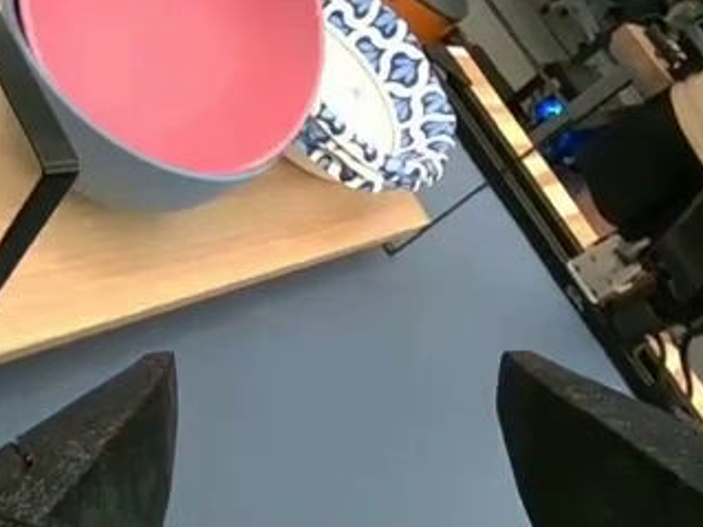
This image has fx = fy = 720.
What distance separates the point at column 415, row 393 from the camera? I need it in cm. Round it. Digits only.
52
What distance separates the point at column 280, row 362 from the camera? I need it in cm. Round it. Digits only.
44
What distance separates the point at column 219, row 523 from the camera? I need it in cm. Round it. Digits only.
36
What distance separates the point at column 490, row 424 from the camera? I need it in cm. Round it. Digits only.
56
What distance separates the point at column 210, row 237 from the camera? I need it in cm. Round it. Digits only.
39
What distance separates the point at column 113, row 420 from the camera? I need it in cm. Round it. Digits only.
8
